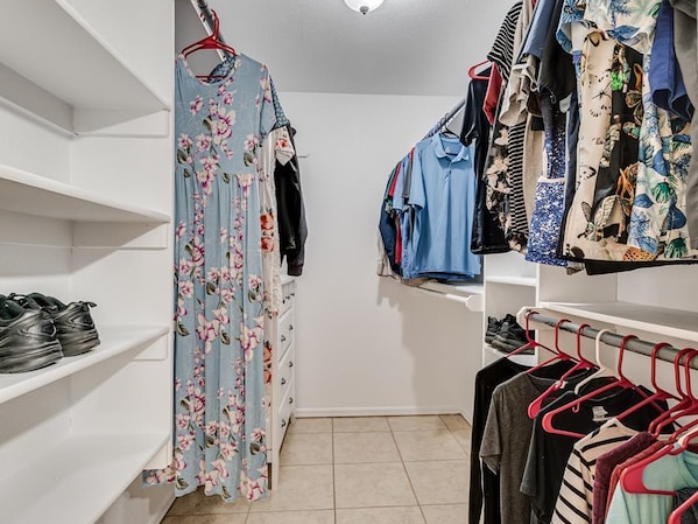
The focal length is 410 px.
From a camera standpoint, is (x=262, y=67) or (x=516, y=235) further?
(x=262, y=67)

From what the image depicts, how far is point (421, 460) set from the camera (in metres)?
2.25

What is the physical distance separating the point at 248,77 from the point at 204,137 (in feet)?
0.88

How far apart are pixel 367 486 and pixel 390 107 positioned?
2.38 metres

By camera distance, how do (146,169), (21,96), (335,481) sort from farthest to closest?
(335,481), (146,169), (21,96)

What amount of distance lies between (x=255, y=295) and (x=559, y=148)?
3.41 ft

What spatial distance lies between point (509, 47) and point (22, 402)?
1.57 m

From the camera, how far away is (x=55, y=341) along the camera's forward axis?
0.83 meters

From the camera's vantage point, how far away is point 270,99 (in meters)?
1.52

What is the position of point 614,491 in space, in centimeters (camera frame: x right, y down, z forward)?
(43, 37, 67)

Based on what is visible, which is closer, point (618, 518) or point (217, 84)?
point (618, 518)

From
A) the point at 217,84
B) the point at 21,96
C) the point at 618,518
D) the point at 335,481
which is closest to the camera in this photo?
the point at 618,518

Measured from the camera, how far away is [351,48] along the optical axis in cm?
231

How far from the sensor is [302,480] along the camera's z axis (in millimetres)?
2033

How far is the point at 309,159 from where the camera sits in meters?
2.93

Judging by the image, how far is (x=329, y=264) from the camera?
294 cm

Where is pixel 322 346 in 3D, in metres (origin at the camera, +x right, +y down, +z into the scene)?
(-0.19, 0.60, 2.94)

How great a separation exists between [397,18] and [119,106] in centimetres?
140

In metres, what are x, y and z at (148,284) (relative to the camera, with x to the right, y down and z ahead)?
(-0.62, 0.07, 1.28)

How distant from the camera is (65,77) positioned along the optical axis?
42.1 inches

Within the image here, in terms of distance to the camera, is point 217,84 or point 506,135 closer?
point 506,135

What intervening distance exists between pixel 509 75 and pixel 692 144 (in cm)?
60

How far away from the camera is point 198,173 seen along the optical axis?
1488 millimetres
